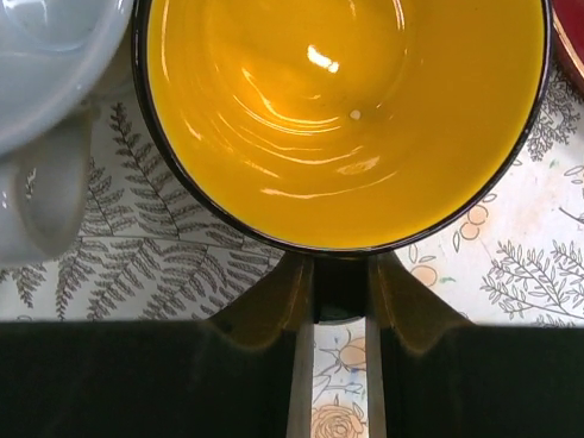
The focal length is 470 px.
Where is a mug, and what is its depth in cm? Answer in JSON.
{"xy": [340, 50], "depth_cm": 14.2}
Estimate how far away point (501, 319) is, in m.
0.219
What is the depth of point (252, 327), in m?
0.075
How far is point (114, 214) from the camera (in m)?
0.180
